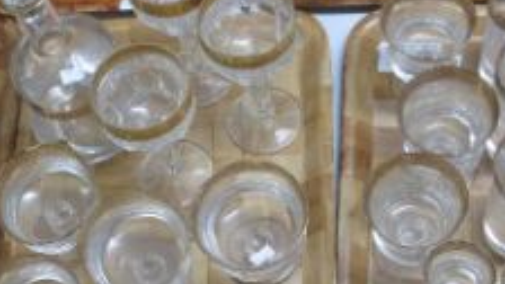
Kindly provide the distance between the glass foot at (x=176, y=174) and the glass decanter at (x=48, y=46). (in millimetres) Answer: I'd say 173 millimetres.
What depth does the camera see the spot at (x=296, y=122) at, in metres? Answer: 1.326 metres or so.
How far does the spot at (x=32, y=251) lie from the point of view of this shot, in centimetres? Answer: I'd say 127.2 centimetres.
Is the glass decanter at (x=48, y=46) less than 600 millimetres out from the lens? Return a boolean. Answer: false
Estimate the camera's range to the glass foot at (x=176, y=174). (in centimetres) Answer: Estimated at 131.1 centimetres.
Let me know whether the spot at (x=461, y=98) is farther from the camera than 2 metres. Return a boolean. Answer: false
